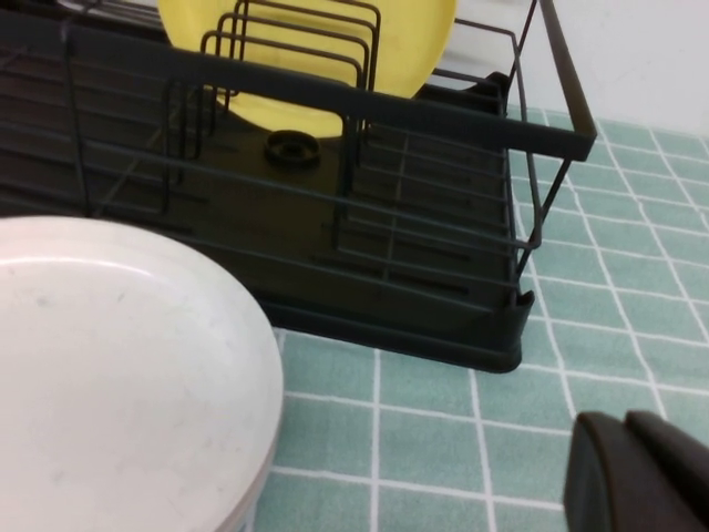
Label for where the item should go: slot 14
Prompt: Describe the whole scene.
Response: A black wire dish rack stands on a green tiled surface with white grout lines, holding a round yellow dish. A white plate is in front of it at the lower left. Part of a dark gripper shows at the lower right.

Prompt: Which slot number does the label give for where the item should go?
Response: Slot 14

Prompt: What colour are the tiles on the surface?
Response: Pale green

Prompt: What's the camera depth reading for the dish rack at (420, 310) (centimeters)? Just the number.
Response: 34.3

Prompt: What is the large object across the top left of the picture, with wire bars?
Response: It is a black dish rack.

Prompt: Say which is nearer to the lens: point (644, 491) or point (384, 256).
Response: point (644, 491)

